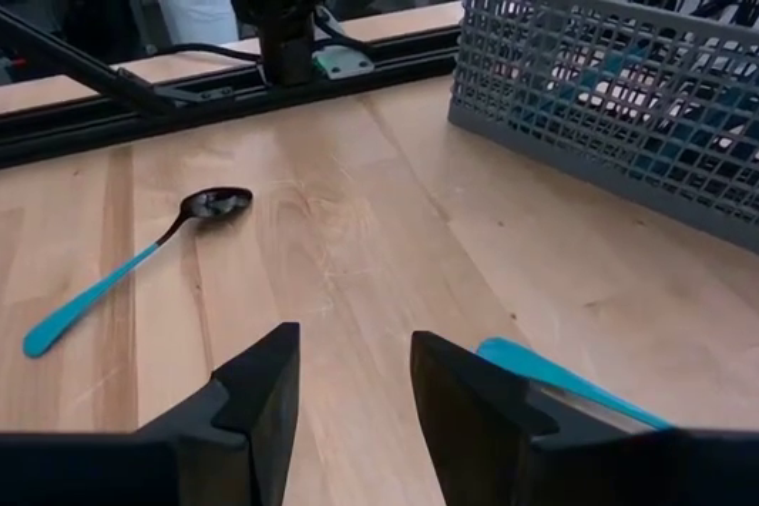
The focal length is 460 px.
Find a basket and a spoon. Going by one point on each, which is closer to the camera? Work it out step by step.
Basket: at (615, 87), depth ≈ 31.9 cm
Spoon: at (217, 204), depth ≈ 36.4 cm
Comparison: 31.9 < 36.4
Answer: basket
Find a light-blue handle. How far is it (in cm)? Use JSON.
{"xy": [501, 351], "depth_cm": 27.1}
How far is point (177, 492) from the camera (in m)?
0.037
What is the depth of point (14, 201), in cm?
40.7
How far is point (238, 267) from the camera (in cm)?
33.6
